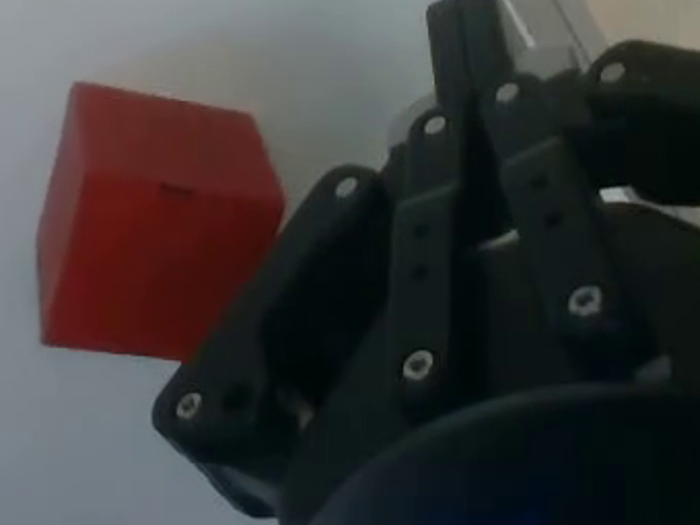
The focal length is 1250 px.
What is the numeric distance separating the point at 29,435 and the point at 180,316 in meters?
0.100

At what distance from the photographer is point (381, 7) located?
0.330m

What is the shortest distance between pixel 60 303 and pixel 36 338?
0.234 ft

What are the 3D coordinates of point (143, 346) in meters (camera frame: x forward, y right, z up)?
(0.308, -0.051, -0.021)

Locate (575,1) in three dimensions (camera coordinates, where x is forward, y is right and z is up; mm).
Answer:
(343, 62, 72)

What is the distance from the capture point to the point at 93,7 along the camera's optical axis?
31.2cm

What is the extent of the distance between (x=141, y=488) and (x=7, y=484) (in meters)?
0.041

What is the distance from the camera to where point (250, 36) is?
0.325 m

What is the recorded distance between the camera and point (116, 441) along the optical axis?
0.389 metres

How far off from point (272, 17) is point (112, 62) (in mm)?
43

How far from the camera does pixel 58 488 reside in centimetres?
39.4

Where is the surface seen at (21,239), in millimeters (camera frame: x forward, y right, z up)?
(342, -90, 6)

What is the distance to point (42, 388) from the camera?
0.371m

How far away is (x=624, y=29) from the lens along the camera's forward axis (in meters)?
0.361

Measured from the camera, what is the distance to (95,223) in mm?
285

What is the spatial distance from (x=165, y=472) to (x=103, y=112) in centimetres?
14.0

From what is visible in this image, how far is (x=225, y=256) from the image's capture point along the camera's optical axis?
299 mm
